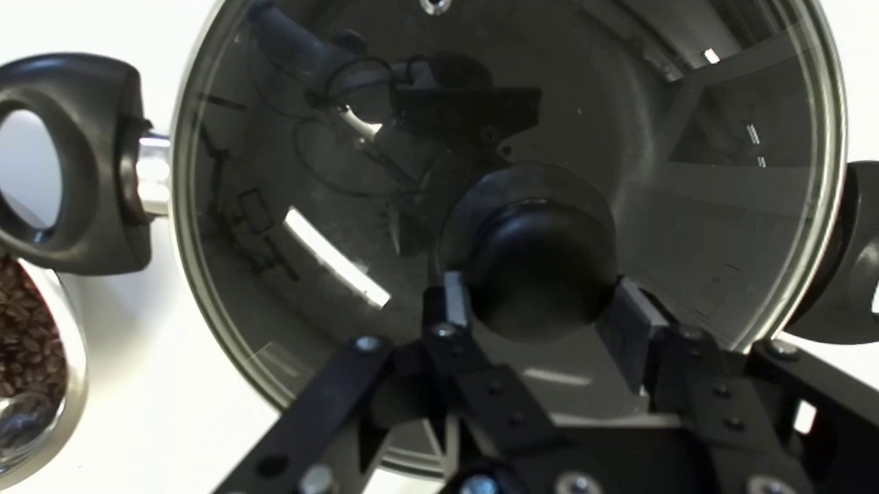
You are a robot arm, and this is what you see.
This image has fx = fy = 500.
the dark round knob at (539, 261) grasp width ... 4.5 centimetres.
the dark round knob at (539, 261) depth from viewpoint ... 14.7 centimetres.
